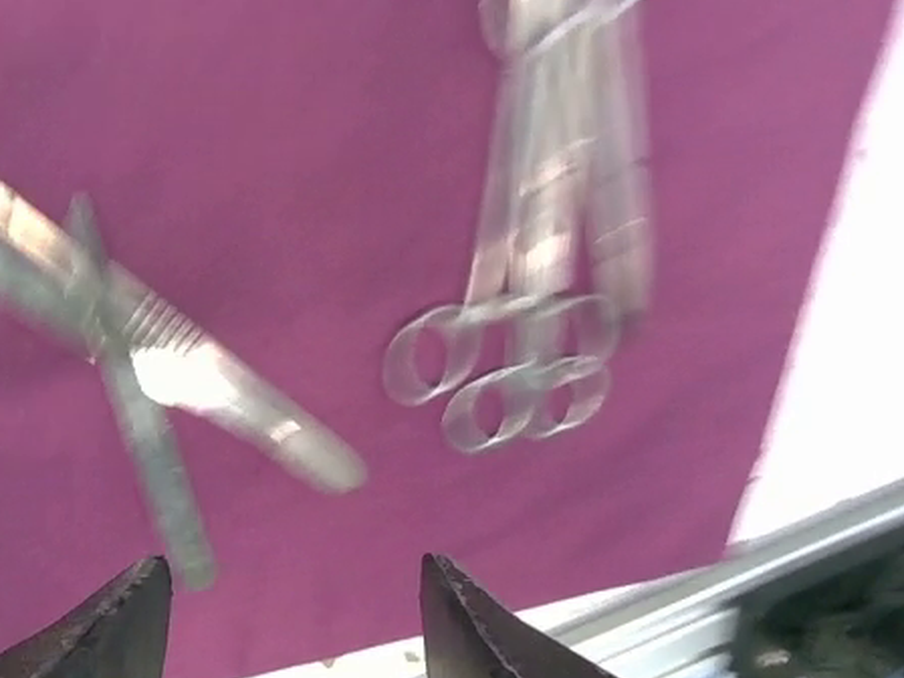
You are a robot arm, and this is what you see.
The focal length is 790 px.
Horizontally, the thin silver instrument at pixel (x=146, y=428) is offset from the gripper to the left.
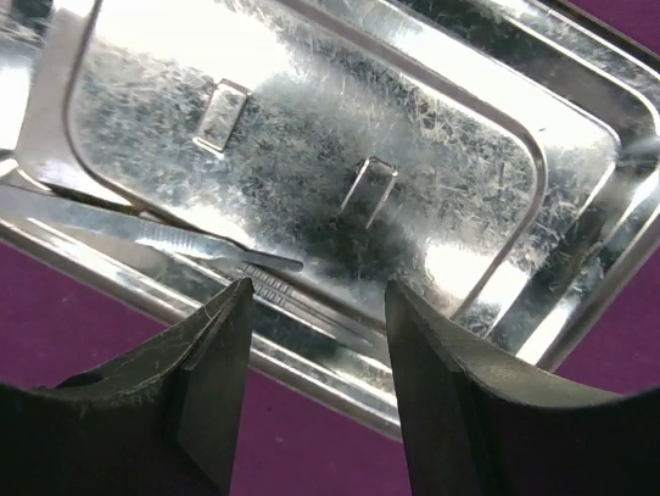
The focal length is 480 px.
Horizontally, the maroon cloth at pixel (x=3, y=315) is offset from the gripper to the left.
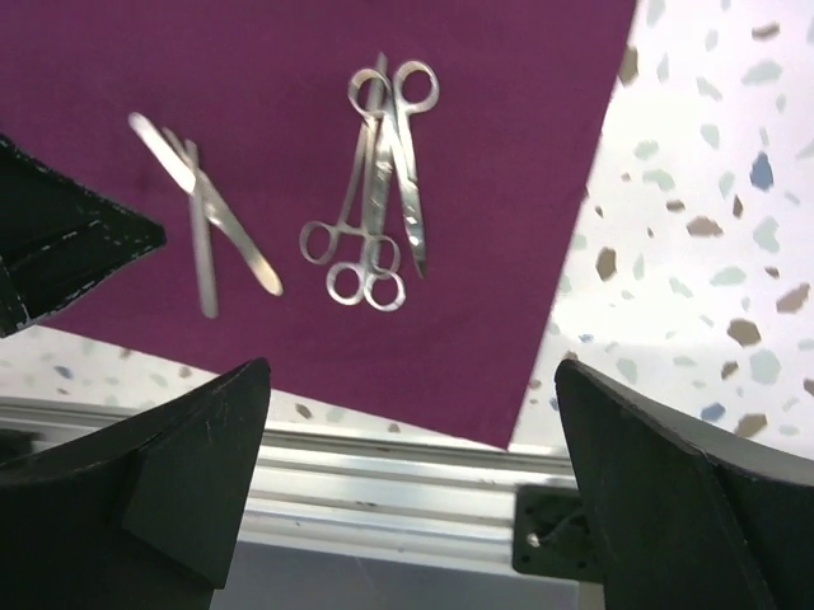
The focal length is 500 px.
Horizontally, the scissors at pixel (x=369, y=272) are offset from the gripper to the left.
